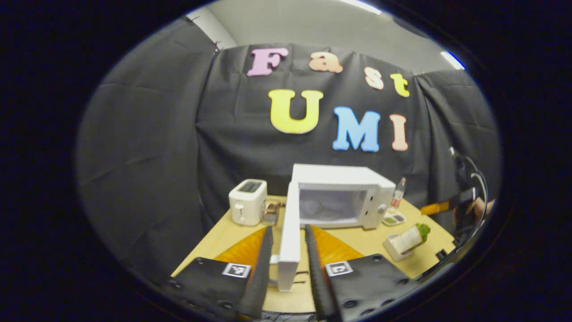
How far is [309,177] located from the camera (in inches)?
22.30

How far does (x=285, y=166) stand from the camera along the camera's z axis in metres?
0.890

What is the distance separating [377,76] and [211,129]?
4.446 ft

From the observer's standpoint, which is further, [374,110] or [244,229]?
[374,110]

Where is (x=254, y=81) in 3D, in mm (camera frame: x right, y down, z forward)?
(-216, -651, 812)

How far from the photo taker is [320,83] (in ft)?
2.664

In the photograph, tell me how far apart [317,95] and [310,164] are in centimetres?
52.8

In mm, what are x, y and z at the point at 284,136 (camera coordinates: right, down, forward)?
(-6, -198, 865)

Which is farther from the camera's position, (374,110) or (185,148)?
(374,110)

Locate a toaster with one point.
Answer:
[248, 201]

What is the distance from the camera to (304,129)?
85.0 centimetres

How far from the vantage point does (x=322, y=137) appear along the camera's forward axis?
87.0cm

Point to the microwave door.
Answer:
(289,232)

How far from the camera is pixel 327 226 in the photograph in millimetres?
584

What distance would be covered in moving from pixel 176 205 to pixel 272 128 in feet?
2.676

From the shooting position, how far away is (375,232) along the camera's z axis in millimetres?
511

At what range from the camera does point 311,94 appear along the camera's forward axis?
827 millimetres

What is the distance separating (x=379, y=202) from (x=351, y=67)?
106.3 cm
